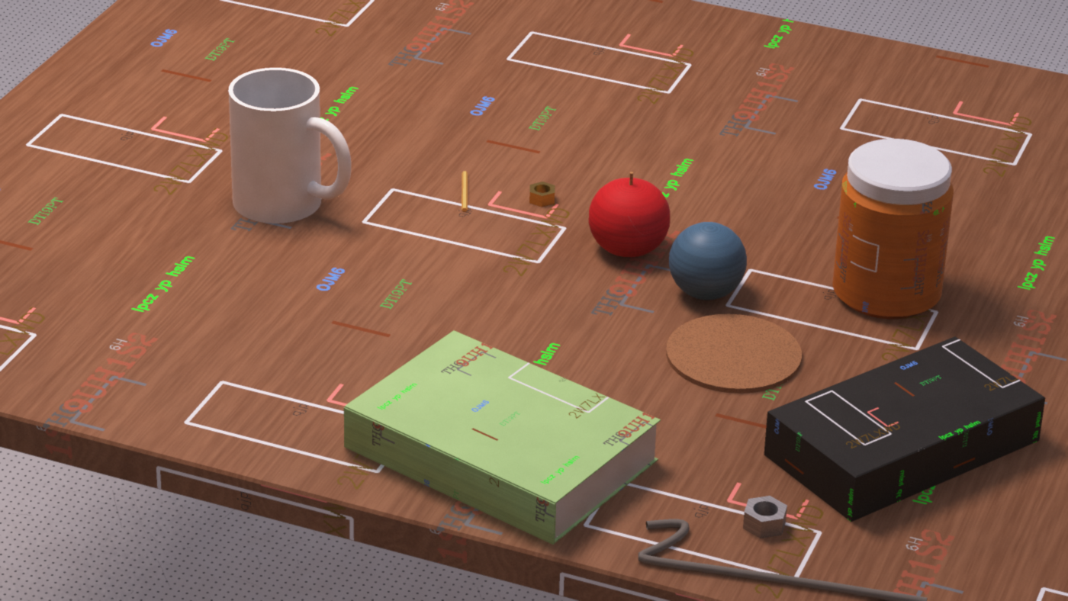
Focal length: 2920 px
what is distance of the mug at pixel <281, 146> to the camera

The mug at pixel <281, 146> is at a depth of 2.18 m.

I'd like the distance from the camera to the jar at pixel <893, 229>.

The jar at pixel <893, 229> has a depth from the camera of 2.07 m.

The coaster at pixel <734, 353> to the mug at pixel <281, 146>, how far?

The actual distance between the coaster at pixel <734, 353> and the mug at pixel <281, 146> is close to 0.38 m.

Straight-line distance, the box at pixel <903, 427> to the jar at pixel <893, 229>?

As the crow flies, the box at pixel <903, 427> to the jar at pixel <893, 229> is 0.19 m.

